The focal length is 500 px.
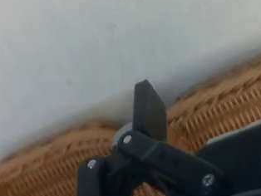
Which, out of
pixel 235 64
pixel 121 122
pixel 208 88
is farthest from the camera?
pixel 121 122

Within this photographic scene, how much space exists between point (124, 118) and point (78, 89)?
53mm

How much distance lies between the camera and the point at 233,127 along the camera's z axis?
0.482 metres

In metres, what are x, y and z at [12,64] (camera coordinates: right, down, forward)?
(-0.106, -0.029, 0.474)

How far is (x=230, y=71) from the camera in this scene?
458 mm

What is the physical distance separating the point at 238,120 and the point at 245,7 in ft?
0.359

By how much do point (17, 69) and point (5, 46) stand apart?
23 mm

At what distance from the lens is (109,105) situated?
49.3 centimetres

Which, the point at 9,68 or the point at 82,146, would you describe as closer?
the point at 82,146

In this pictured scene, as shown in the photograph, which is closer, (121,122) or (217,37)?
(217,37)

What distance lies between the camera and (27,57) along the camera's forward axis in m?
0.469

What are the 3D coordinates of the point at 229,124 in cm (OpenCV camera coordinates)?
(9.5, 2.6, 48.2)

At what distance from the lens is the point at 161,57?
46.1 centimetres

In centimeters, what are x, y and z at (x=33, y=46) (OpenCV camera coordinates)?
(-8.6, -4.5, 46.3)

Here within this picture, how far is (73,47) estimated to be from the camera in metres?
0.460

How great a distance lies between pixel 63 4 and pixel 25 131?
142 millimetres

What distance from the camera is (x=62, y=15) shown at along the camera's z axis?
444 mm

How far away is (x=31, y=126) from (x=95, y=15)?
13.8 cm

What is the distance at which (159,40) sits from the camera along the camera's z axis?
17.77 inches

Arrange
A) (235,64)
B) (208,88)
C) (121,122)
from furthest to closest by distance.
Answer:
(121,122) → (235,64) → (208,88)

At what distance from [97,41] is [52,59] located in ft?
0.152

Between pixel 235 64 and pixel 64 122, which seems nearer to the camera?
pixel 235 64

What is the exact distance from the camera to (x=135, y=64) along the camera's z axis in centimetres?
46.7
